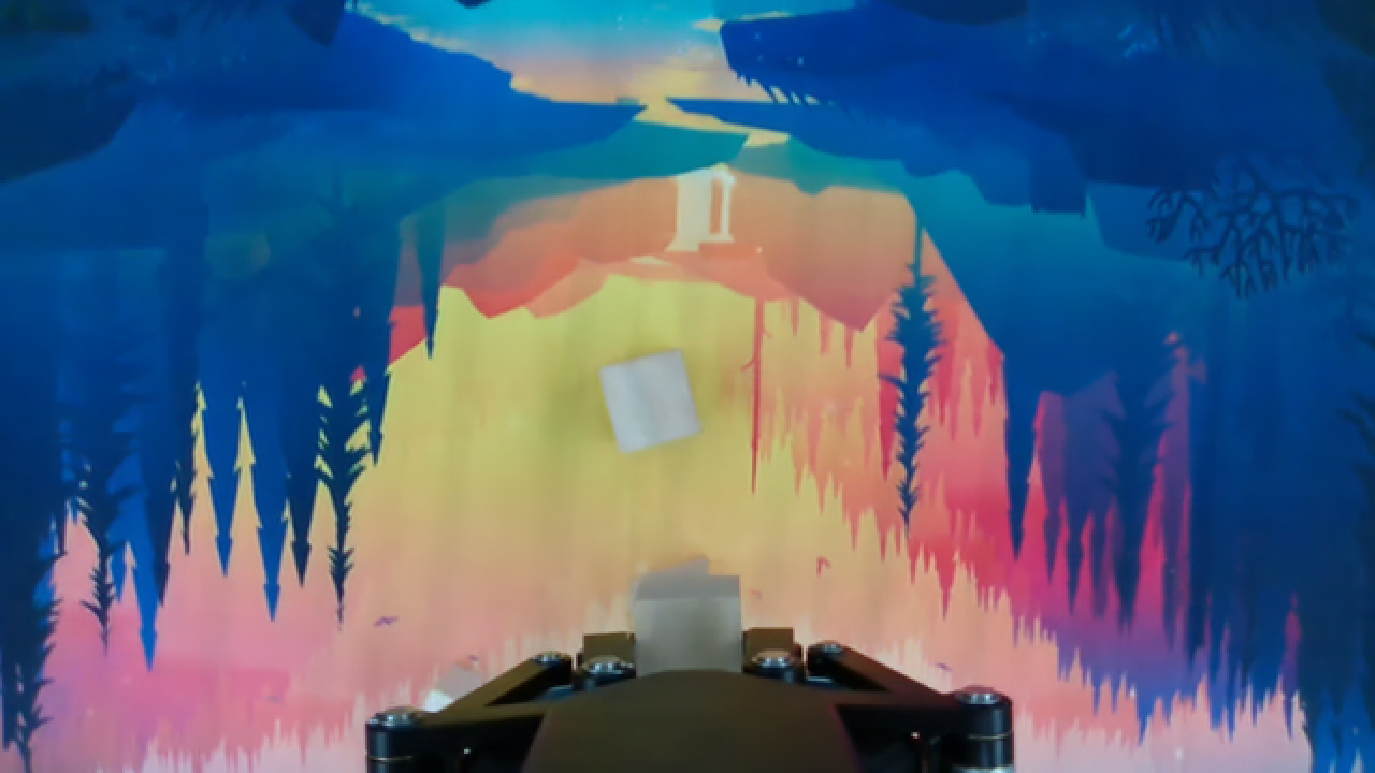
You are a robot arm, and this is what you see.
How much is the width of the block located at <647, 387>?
about 0.029 meters
